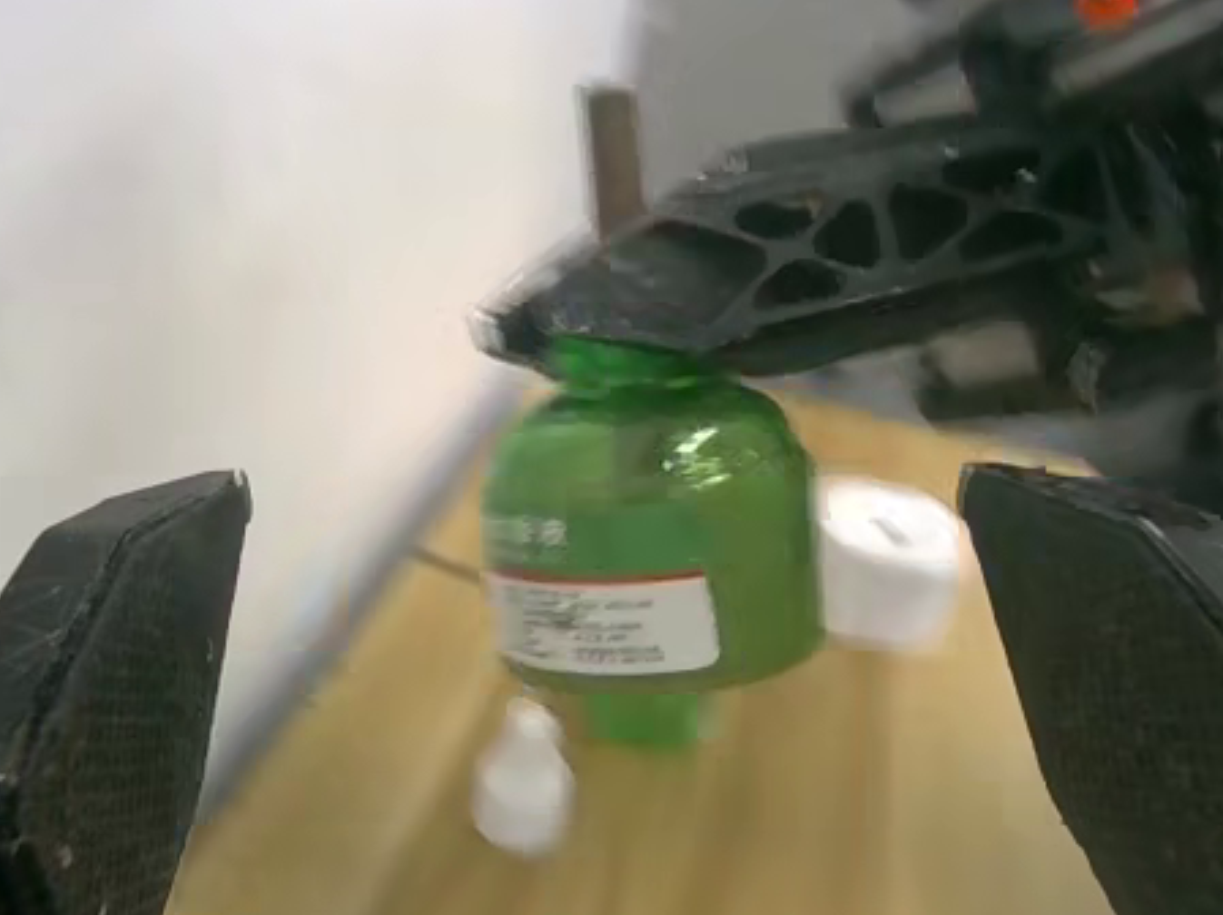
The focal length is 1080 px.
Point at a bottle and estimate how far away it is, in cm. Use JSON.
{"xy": [638, 556], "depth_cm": 13.2}
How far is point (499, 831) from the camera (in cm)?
31.9
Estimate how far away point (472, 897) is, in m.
0.302
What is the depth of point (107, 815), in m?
0.069
